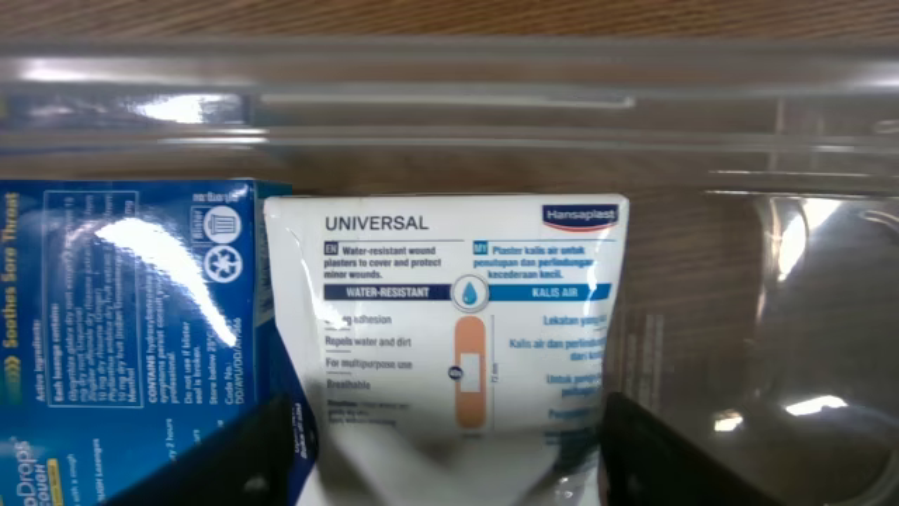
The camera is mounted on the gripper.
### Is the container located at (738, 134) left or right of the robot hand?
Going by the photo, right.

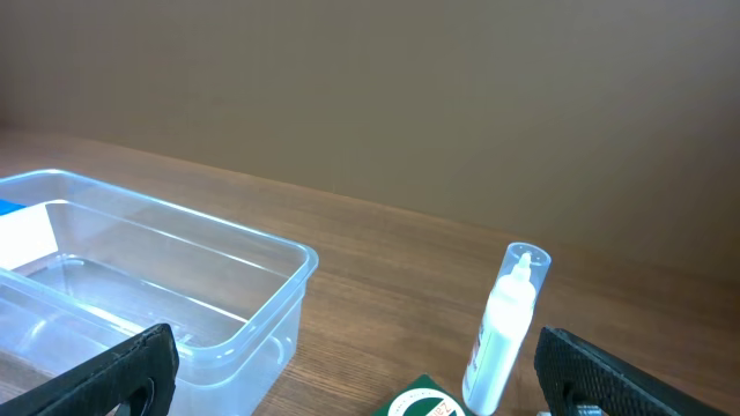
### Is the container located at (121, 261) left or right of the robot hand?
Going by the photo, left.

